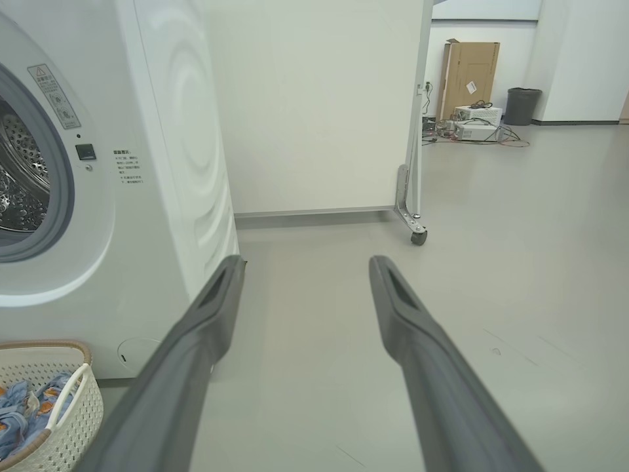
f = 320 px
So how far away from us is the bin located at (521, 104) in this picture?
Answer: Roughly 274.4 centimeters from the viewpoint.
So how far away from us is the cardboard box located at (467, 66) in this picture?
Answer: Roughly 279.6 centimeters from the viewpoint.
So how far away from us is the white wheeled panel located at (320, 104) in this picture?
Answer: Roughly 98.1 centimeters from the viewpoint.
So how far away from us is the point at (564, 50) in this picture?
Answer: Roughly 245.0 centimeters from the viewpoint.
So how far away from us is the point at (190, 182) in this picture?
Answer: Roughly 53.8 centimeters from the viewpoint.
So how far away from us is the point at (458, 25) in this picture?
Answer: Roughly 271.3 centimeters from the viewpoint.
